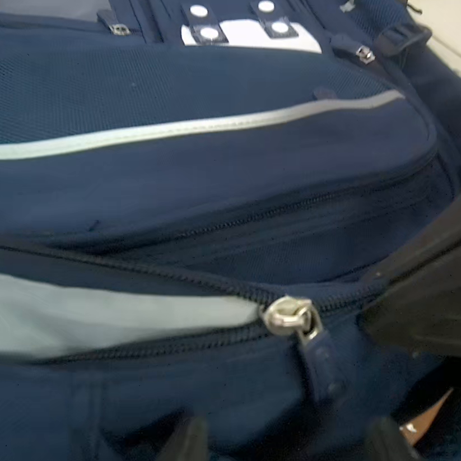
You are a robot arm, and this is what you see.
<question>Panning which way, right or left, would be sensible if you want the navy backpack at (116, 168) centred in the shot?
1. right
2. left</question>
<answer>2.</answer>
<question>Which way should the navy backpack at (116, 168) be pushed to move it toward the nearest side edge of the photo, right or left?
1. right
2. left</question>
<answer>2.</answer>
